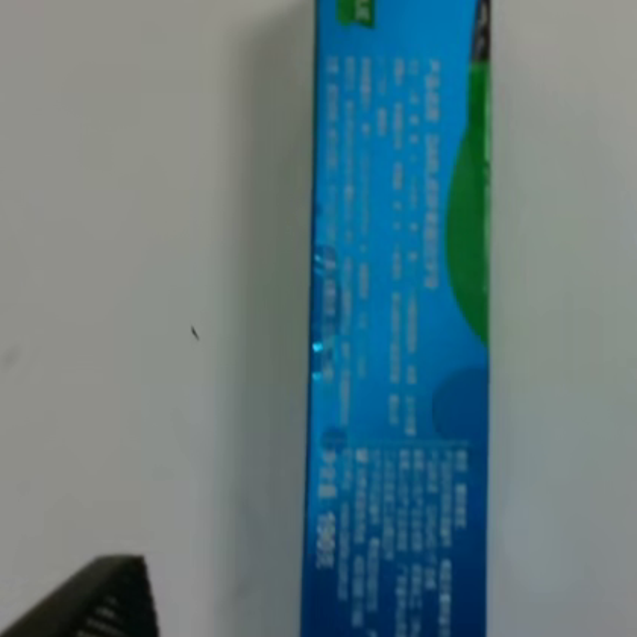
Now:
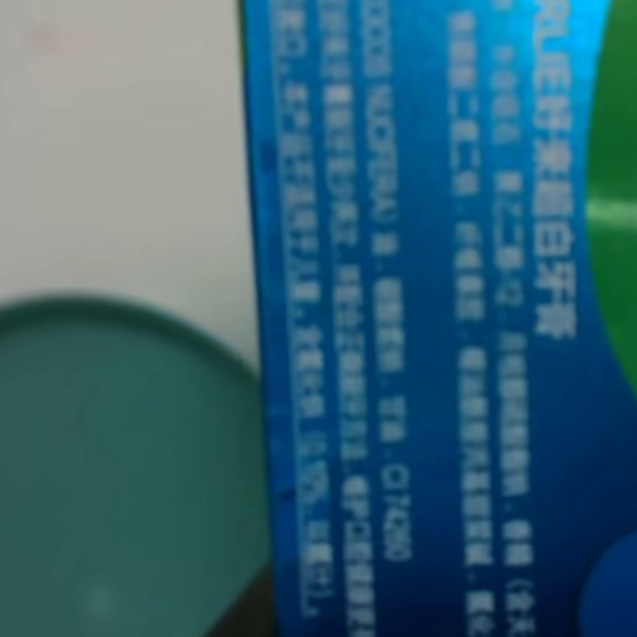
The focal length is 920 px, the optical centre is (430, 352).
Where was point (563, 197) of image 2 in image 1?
moved
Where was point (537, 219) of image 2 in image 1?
moved
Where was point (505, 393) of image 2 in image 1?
moved
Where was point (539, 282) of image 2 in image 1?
moved
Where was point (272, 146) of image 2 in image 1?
moved
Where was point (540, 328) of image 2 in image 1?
moved
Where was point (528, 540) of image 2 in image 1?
moved
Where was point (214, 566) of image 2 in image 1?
out of view
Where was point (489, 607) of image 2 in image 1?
moved
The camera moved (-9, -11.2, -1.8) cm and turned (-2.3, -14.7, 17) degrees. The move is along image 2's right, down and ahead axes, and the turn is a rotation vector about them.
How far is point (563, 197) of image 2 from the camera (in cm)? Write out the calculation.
Match in image 1: it moved, so can't triangulate
Depth by eye ≈ 8.1 cm
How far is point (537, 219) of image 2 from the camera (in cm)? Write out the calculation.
Match in image 1: it moved, so can't triangulate
Depth by eye ≈ 8.1 cm
